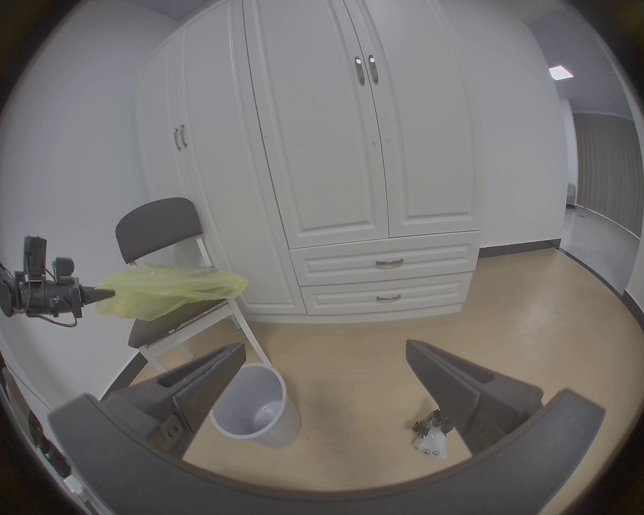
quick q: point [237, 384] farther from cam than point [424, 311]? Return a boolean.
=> False
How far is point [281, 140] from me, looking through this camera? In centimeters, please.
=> Approx. 52.8 centimeters
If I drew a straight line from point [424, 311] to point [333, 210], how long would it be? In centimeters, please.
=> Approx. 64.4 centimeters
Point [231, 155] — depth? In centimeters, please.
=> Approx. 56.7 centimeters
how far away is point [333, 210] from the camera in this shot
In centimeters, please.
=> Approx. 61.5 centimeters
